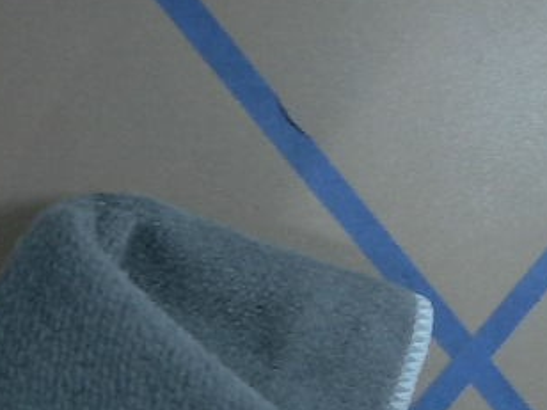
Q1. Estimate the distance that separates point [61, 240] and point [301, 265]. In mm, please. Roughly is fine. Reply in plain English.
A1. The actual distance between point [61, 240] and point [301, 265] is close to 64 mm.

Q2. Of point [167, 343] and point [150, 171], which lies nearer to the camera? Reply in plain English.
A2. For point [167, 343] versus point [150, 171], closer to the camera is point [167, 343].

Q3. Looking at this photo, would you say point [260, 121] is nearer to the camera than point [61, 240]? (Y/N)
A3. N

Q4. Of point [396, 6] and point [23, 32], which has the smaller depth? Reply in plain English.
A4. Of point [396, 6] and point [23, 32], the camera is closer to point [23, 32].

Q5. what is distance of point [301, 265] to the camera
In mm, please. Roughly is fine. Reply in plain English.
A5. The image puts point [301, 265] at a depth of 228 mm.

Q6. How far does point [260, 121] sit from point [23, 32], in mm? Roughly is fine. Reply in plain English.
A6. Taking depth into account, point [23, 32] and point [260, 121] are 68 mm apart.

